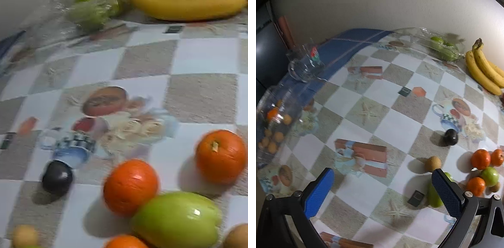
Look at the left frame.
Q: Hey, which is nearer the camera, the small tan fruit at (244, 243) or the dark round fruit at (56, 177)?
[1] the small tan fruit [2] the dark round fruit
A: [1]
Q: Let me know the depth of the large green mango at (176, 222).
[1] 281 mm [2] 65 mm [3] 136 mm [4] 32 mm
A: [3]
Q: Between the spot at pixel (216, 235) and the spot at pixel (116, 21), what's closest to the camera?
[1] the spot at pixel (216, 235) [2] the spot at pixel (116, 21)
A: [1]
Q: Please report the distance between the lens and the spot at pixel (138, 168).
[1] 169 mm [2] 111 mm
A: [1]
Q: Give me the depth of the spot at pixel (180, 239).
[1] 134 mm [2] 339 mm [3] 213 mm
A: [1]
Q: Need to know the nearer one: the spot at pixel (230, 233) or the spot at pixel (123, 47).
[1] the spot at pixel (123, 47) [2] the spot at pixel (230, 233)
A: [2]
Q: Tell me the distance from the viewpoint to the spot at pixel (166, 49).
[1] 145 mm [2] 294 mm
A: [2]
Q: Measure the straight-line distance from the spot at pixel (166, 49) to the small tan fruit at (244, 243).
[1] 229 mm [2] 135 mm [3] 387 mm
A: [1]
